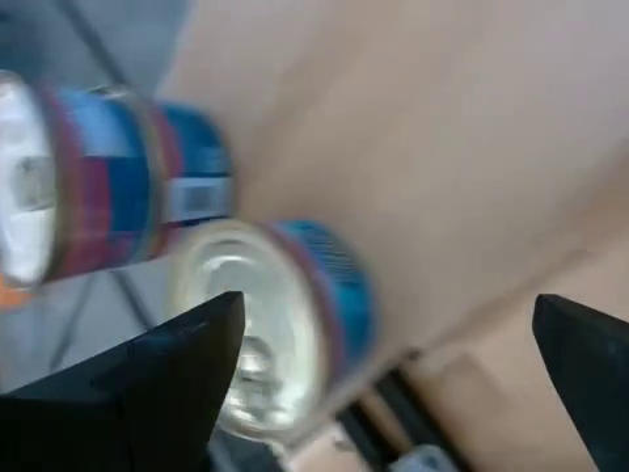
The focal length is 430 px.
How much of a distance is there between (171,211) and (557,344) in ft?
0.508

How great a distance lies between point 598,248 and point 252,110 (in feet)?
0.684

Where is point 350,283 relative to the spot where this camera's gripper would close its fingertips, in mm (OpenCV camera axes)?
(-3, -3, 48)

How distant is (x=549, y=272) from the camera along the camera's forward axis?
0.255 meters

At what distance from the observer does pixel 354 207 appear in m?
0.170

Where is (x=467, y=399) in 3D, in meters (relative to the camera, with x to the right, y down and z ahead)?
(0.110, 0.118, 0.298)

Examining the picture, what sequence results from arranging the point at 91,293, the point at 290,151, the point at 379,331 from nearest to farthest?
the point at 379,331 < the point at 290,151 < the point at 91,293

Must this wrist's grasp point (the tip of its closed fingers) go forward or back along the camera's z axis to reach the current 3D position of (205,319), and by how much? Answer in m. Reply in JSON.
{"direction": "back", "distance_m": 0.024}

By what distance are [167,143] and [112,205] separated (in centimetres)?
3.5

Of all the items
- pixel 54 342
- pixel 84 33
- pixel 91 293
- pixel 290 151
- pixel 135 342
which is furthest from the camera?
pixel 54 342

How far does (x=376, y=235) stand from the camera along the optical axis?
164 mm

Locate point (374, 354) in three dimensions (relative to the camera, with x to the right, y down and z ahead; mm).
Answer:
(24, 48, 171)

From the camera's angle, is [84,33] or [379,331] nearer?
[379,331]

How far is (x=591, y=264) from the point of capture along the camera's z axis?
0.788 feet

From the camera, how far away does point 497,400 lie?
284 mm

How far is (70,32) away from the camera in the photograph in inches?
86.28

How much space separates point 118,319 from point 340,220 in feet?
7.911

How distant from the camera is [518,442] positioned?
27.8cm

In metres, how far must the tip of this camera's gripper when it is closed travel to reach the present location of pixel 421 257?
0.052

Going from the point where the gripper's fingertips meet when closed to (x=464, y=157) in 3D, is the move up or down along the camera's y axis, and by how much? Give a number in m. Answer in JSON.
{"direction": "up", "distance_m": 0.046}

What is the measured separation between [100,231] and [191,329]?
0.109 metres

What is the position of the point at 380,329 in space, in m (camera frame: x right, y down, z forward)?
(0.027, 0.037, 0.168)

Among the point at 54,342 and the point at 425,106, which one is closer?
the point at 425,106

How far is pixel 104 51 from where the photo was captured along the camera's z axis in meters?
2.021

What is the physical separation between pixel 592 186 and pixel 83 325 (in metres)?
2.852

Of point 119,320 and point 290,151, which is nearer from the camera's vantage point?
point 290,151

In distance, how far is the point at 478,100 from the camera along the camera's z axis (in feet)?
0.442
